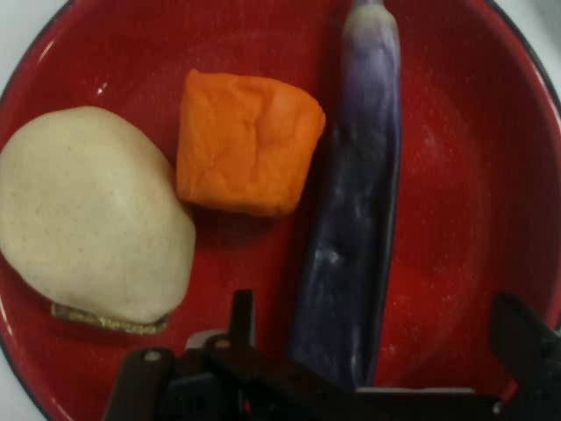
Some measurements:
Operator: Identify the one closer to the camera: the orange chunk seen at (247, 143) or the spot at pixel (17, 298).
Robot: the orange chunk seen at (247, 143)
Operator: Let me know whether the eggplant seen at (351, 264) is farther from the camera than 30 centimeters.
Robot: nope
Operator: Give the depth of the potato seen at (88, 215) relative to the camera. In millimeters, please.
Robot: approx. 196 millimeters
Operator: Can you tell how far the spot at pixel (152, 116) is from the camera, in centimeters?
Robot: approx. 25.6 centimeters
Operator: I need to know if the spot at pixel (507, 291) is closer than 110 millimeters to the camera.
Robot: nope
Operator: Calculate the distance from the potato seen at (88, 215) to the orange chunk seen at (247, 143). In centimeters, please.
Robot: approx. 6.4 centimeters
